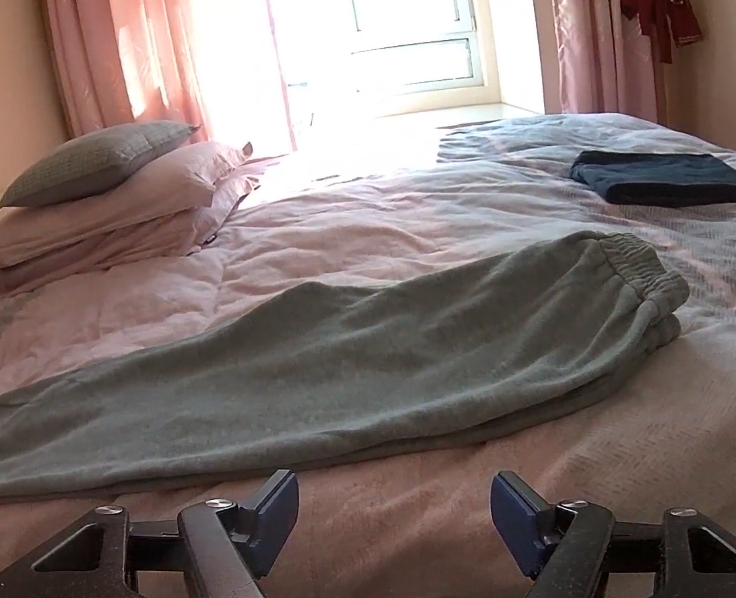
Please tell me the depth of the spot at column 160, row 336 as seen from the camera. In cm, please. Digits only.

61.5

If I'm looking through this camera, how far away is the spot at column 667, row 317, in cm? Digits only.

38.4

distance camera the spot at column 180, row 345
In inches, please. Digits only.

19.8

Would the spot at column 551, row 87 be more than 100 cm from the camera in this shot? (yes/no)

yes

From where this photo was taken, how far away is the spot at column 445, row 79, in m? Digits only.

2.790

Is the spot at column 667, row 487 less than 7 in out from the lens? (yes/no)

no

